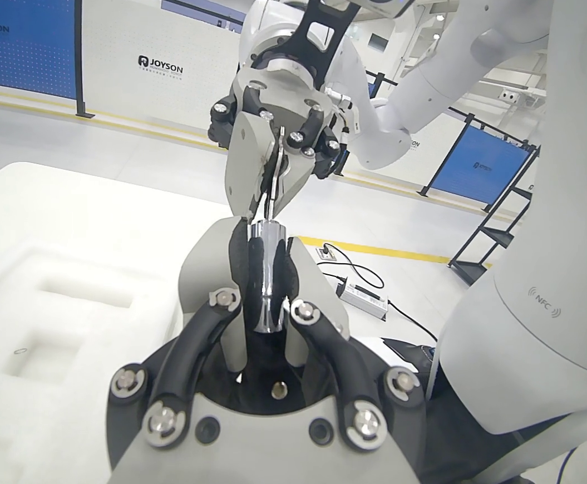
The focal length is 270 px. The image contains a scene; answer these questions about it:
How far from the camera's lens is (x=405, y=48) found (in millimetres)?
4884

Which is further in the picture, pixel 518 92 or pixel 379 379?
pixel 518 92

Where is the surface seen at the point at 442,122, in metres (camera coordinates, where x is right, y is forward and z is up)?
(1.825, 3.372, 1.461)

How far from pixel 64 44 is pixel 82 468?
3.24 metres

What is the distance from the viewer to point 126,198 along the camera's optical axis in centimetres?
50.8

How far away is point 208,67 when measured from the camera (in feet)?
8.03

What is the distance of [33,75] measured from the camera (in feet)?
6.77

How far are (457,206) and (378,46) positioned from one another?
136.51 inches

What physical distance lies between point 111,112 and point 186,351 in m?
3.29

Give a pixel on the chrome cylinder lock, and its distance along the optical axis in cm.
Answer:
(265, 284), 10.9 cm

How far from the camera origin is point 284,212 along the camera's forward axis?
208.6cm

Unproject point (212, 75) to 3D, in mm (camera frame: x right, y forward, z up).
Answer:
(-787, 2500, 1630)

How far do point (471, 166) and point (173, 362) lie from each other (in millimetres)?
4581

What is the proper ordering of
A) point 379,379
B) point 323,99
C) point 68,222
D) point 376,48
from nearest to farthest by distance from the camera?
point 379,379 → point 323,99 → point 68,222 → point 376,48

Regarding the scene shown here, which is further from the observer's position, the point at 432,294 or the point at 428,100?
the point at 432,294

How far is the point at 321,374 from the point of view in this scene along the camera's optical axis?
0.261ft

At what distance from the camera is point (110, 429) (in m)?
0.06

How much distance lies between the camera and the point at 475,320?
38.9 cm
